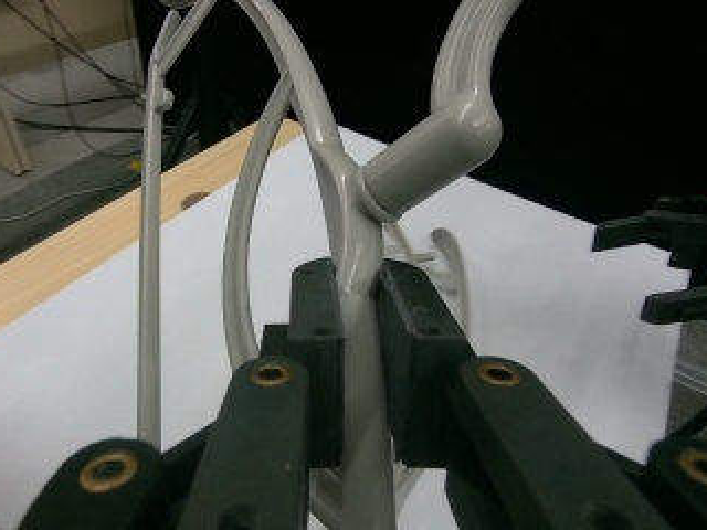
**Question:** The spot at pixel column 418, row 478 — depth, in centimetres? Use a full sentence.
**Answer:** The photo places the spot at pixel column 418, row 478 at a depth of 35.2 cm.

**Question:** The hook at column 449, row 122 — depth, in centimetres? Use a full sentence.
**Answer:** The photo places the hook at column 449, row 122 at a depth of 9.2 cm.

**Question:** The spot at pixel column 526, row 140 — depth, in centimetres? Use a full sentence.
**Answer:** The photo places the spot at pixel column 526, row 140 at a depth of 99.8 cm.

**Question:** The spot at pixel column 32, row 416 — depth, in centimetres? Use a full sentence.
**Answer:** The photo places the spot at pixel column 32, row 416 at a depth of 33.6 cm.

**Question:** The spot at pixel column 657, row 330 — depth, in centimetres? Use a full sentence.
**Answer:** The photo places the spot at pixel column 657, row 330 at a depth of 49.4 cm.

**Question:** The spot at pixel column 451, row 73 — depth, in centimetres? Use a full sentence.
**Answer:** The photo places the spot at pixel column 451, row 73 at a depth of 9.8 cm.

**Question:** Estimate the distance that separates the hook at column 449, row 122 and the spot at pixel column 469, row 65. Use centimetres. Use a full sentence.
**Answer:** The straight-line distance between the hook at column 449, row 122 and the spot at pixel column 469, row 65 is 1.4 cm.

**Question:** Estimate depth: the spot at pixel column 129, row 142. Use centimetres. Use a full sentence.
**Answer:** Seen from the camera, the spot at pixel column 129, row 142 lies at a depth of 175.9 cm.

